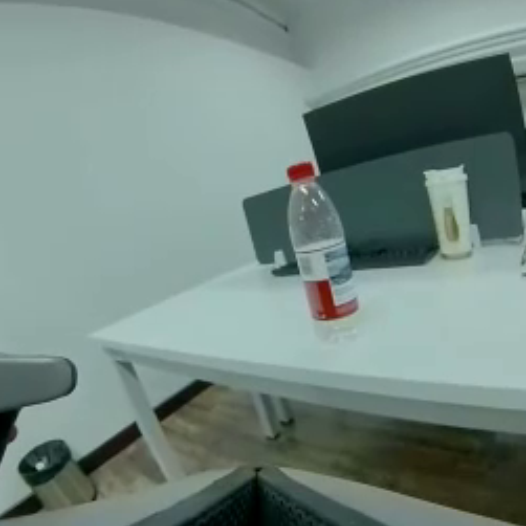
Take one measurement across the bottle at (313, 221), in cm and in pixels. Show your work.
True size ≈ 20.9 cm
Opposite edges: (297, 163), (343, 329)
Size in the image = √((343 − 297)² + (329 − 163)²) = 172 px
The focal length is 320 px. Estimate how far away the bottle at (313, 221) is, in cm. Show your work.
Depth = focal length × true size / size in the image = 320 × 20.9 / 172 = 38.9 cm
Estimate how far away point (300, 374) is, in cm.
38.0
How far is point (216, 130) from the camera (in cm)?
210.9
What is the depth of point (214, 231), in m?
2.057
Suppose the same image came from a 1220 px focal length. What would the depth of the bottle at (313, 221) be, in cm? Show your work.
Depth = focal length × true size / size in the image = 1220 × 20.9 / 172 = 148.2 cm
